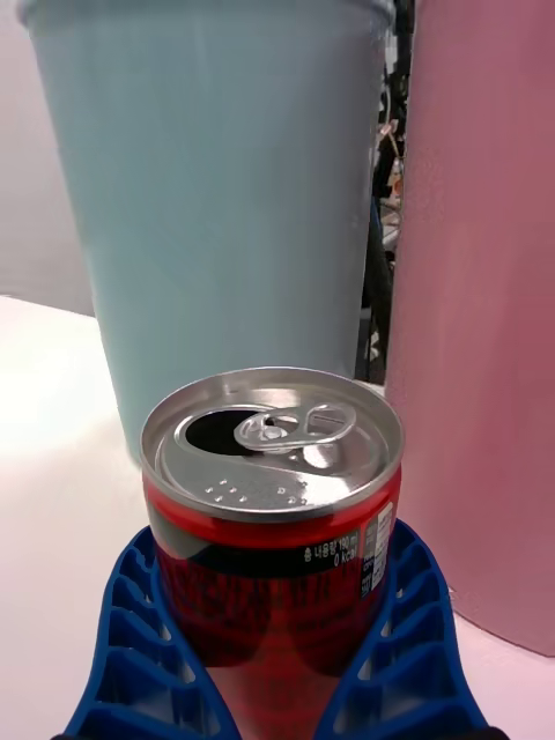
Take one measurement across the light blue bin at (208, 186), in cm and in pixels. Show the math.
Actual span ~ 13.4 cm
Edge pixels: (79, 228), (369, 156)
Span in pixels = sqrt((369 - 79)**2 + (228 - 156)**2) = 299 px
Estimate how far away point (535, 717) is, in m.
0.152
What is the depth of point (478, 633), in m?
0.178
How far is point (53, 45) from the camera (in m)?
0.162
